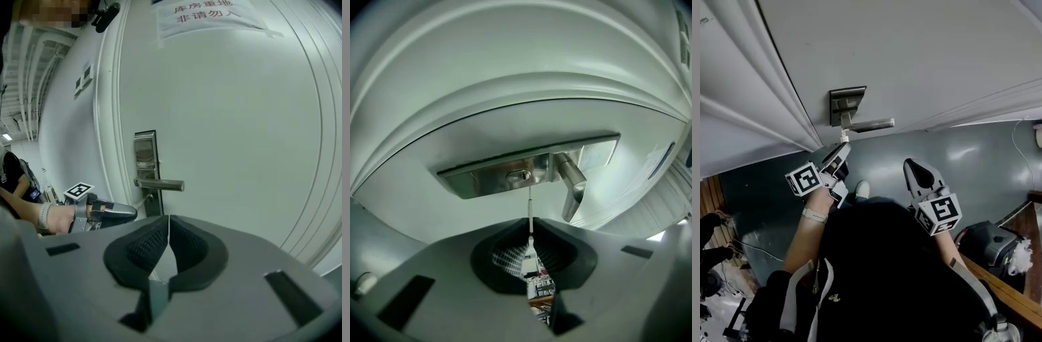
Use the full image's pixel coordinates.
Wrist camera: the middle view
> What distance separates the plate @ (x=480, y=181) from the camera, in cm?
15.0 centimeters.
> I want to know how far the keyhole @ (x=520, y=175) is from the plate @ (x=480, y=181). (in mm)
61 millimeters.
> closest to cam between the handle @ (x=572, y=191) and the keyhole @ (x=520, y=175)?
The handle.
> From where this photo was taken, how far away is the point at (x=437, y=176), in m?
0.143 meters.
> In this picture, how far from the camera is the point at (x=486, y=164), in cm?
13.4 centimeters.
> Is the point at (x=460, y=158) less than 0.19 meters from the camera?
Yes.
